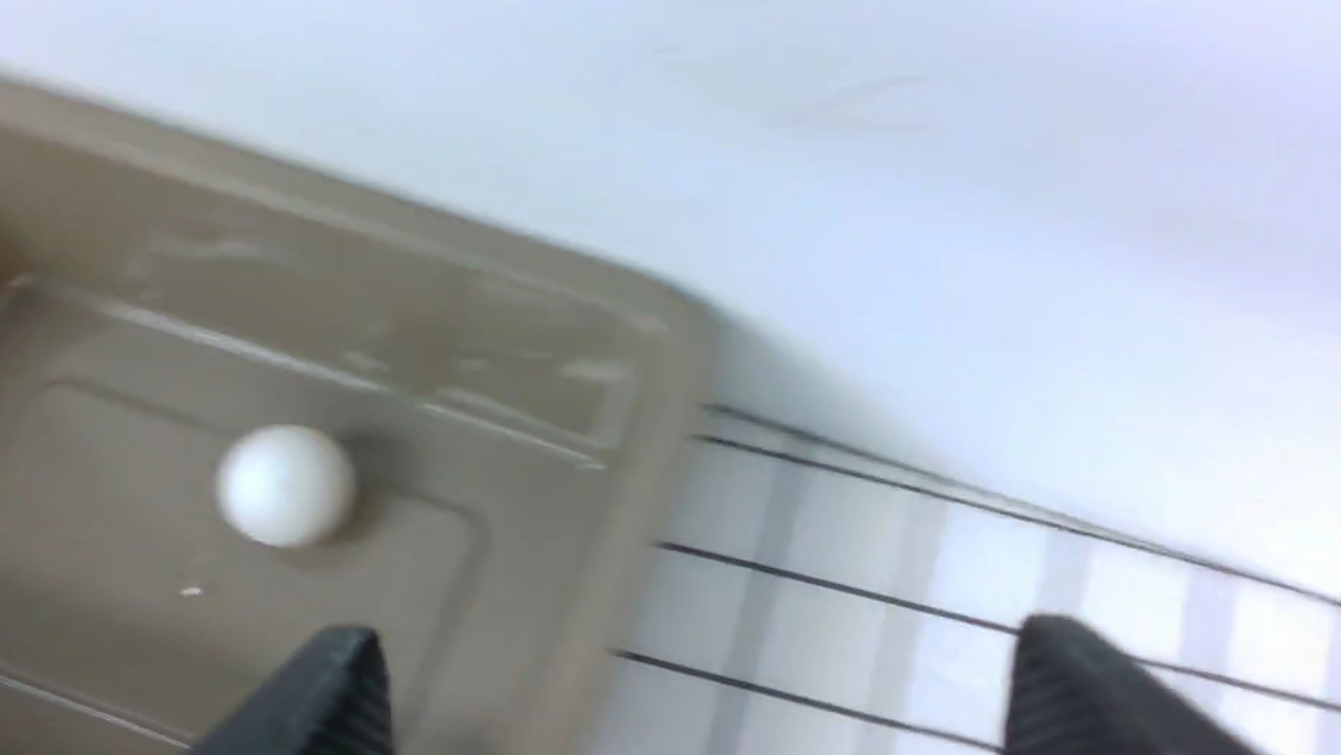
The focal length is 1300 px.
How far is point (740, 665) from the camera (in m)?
0.388
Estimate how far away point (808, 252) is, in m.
0.324
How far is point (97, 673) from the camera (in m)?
0.398
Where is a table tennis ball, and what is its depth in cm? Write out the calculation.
Pixel: (285, 468)
Opposite edges: (217, 486), (354, 486)
Span in the image = 354 - 217 = 137 px
Real span ≈ 3.9 cm
Distance = focal length × real span / span in the image = 1300 × 3.9 / 137 = 37.0 cm
